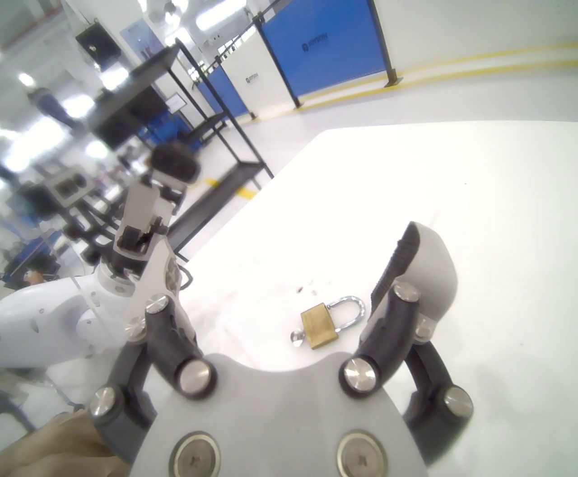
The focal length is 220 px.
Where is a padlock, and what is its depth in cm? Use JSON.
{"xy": [319, 330], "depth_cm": 25.0}
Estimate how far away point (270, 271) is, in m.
0.371
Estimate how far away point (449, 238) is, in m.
0.250
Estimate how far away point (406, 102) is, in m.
1.706
